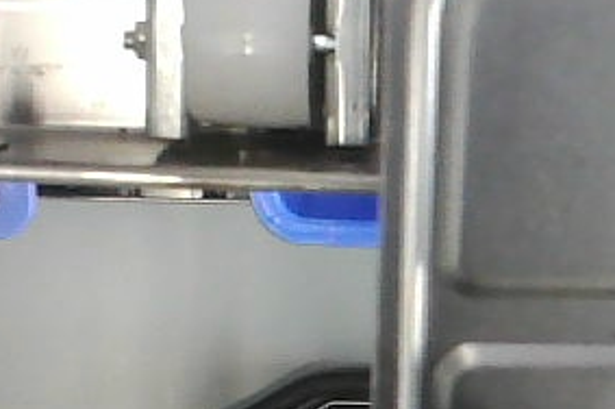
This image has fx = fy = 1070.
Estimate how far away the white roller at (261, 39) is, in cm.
21.2
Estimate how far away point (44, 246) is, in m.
0.945
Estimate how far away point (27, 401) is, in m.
0.870
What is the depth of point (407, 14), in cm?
11.3
